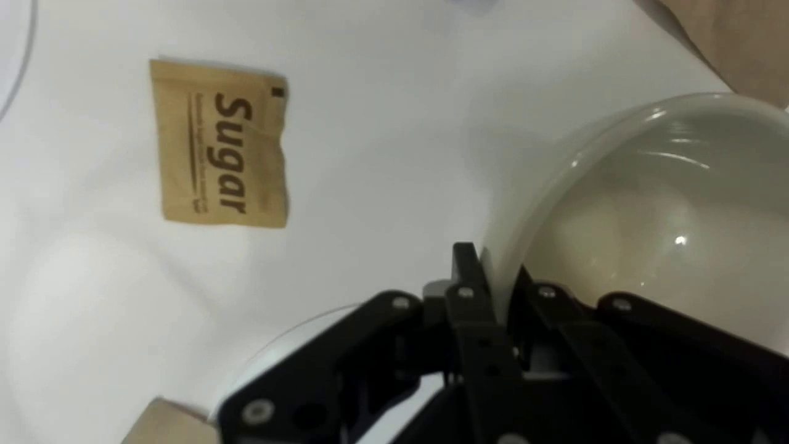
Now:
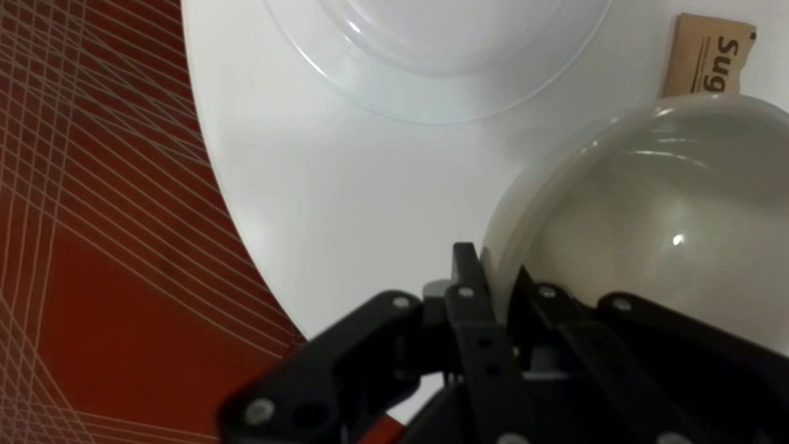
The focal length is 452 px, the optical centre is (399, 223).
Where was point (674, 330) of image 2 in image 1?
on the gripper
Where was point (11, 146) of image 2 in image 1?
out of view
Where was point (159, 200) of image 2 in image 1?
out of view
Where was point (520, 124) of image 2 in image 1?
out of view
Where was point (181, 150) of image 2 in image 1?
out of view
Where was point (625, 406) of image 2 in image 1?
on the gripper
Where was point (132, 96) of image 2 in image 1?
out of view
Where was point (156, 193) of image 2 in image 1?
out of view
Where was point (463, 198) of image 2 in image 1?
out of view
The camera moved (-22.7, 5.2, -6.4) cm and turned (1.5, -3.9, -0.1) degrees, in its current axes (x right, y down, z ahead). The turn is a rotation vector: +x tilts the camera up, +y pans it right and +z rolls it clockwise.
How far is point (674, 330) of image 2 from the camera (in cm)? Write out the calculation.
In image 1: it moves with the camera, so can't triangulate
Depth ~ 10.9 cm
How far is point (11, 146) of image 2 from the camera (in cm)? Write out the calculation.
In image 1: out of view, so can't triangulate
Depth ~ 48.1 cm
